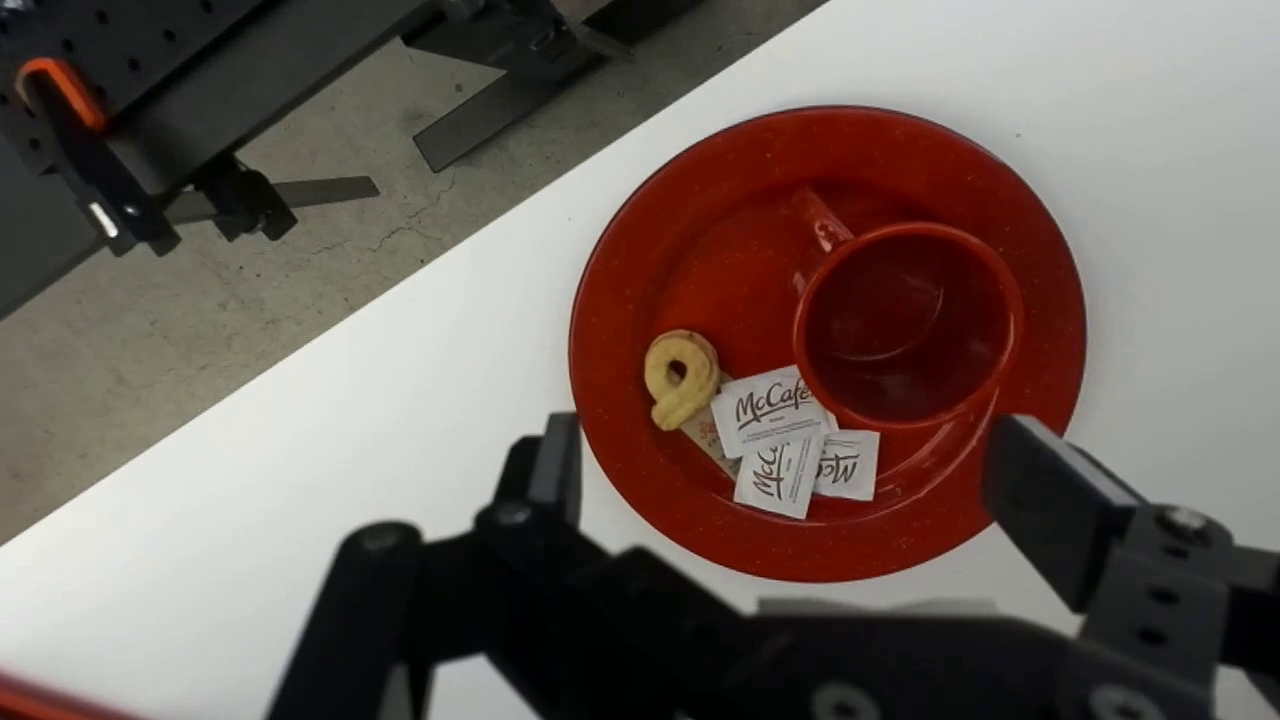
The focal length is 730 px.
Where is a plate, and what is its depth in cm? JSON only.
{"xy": [820, 551], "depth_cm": 44.3}
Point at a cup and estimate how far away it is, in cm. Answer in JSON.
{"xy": [909, 325], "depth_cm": 40.3}
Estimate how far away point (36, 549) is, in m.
0.536
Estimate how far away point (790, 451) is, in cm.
43.1
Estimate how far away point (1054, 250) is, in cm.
37.7
